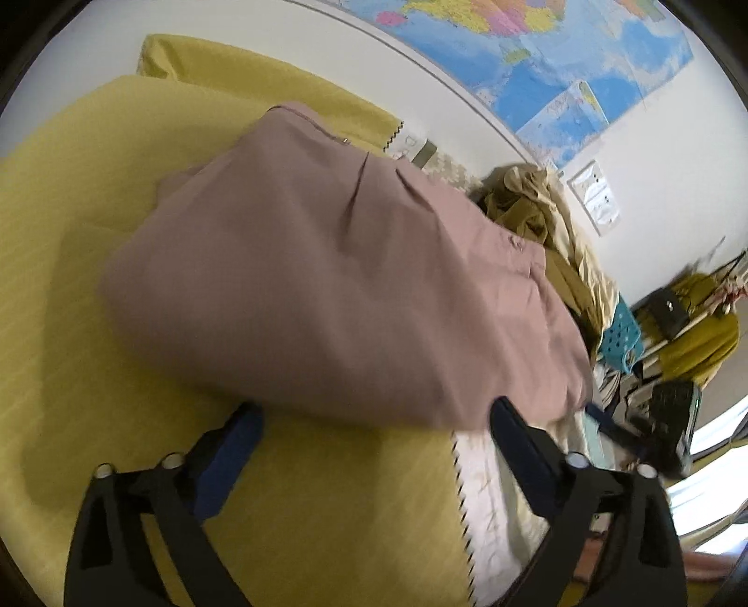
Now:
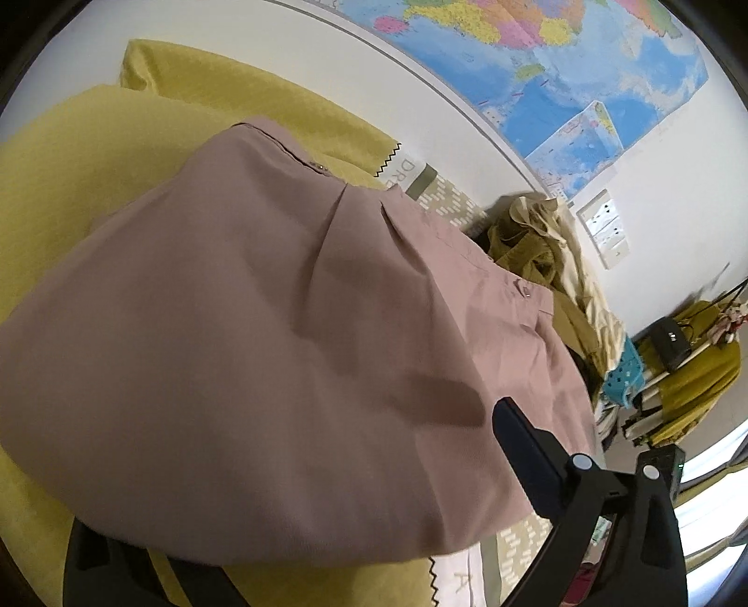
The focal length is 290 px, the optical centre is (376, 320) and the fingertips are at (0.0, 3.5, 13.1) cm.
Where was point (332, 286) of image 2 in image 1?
[365, 223]
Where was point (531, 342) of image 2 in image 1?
[525, 283]
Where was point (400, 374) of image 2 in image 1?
[420, 288]
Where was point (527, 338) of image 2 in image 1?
[521, 279]
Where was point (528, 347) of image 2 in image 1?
[522, 287]
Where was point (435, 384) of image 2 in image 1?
[447, 298]
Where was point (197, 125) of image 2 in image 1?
[231, 109]
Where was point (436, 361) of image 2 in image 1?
[447, 284]
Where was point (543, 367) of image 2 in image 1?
[537, 306]
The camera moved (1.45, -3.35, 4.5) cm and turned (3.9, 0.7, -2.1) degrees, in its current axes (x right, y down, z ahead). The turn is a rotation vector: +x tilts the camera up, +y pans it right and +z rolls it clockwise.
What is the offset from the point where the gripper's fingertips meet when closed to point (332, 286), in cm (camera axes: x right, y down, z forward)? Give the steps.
Match in image 1: (365, 223)
Lens distortion: too large to triangulate
Depth ~ 12.6 cm
Right of the camera = (x - centre x) * depth / focal length = (332 - 376) * 12.6 / 290 = -1.9 cm
Down from the camera = (y - centre y) * depth / focal length = (286 - 320) * 12.6 / 290 = -1.5 cm
From the fingertips = (right, down, depth) - fingertips = (-1.9, -1.5, 12.6) - (0.0, 3.5, 13.1) = (-1.9, -5.0, -0.5) cm
Would closing now pinch that exact spot? no
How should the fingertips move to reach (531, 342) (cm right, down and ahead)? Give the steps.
Match in image 1: (525, 283)
Lens distortion: too large to triangulate
Depth ~ 25.6 cm
Right of the camera ~ 15.3 cm
Down from the camera ~ 2.2 cm
From the fingertips = (right, down, depth) - fingertips = (15.3, 2.2, 25.6) - (0.0, 3.5, 13.1) = (15.3, -1.3, 12.5) cm
Would closing now pinch that exact spot? no
